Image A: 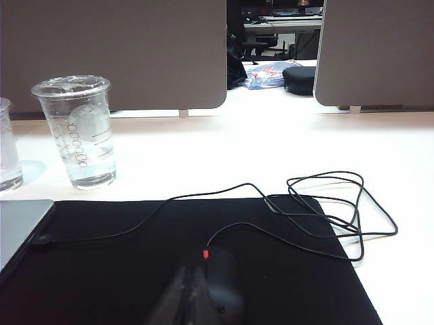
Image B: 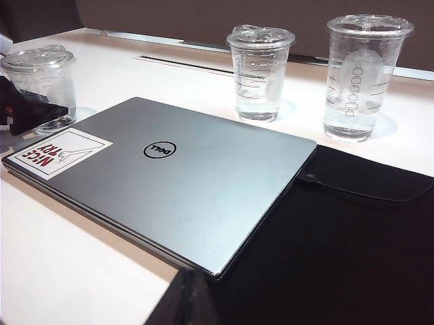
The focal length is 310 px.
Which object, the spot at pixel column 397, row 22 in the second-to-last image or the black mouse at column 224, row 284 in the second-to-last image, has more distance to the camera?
The spot at pixel column 397, row 22 in the second-to-last image.
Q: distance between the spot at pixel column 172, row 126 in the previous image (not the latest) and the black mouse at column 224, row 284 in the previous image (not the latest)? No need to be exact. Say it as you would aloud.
Four hundred forty-eight millimetres.
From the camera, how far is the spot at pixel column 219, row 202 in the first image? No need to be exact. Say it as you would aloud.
Four hundred millimetres.
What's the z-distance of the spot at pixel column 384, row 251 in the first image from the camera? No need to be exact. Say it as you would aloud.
Three hundred thirty millimetres.
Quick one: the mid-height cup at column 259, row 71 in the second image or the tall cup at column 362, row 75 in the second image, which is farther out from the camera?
The mid-height cup.
